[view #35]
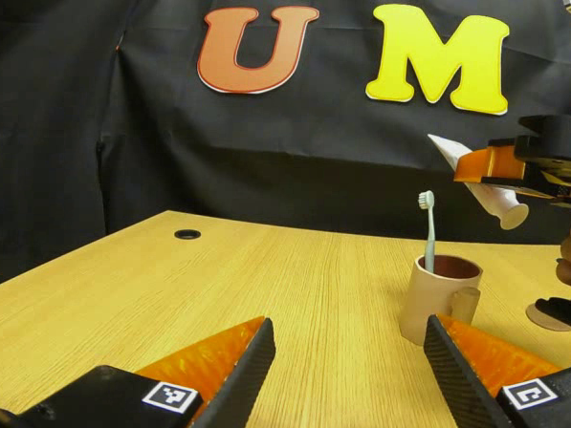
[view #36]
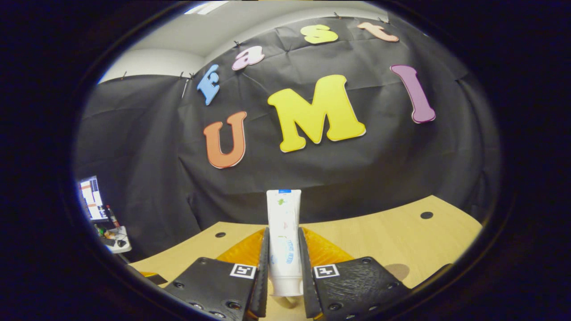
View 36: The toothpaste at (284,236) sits 113 millimeters from the camera.
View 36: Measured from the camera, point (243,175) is 691 millimeters away.
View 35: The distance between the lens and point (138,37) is 626 millimeters.
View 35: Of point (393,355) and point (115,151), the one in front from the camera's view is point (393,355).
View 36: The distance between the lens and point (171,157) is 834 millimeters.
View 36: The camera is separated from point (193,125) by 855 millimeters.
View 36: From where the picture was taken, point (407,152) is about 404 millimeters away.
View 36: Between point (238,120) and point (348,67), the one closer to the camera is point (348,67).
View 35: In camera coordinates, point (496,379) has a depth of 72 millimeters.
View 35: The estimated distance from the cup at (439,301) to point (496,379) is 195 millimeters.
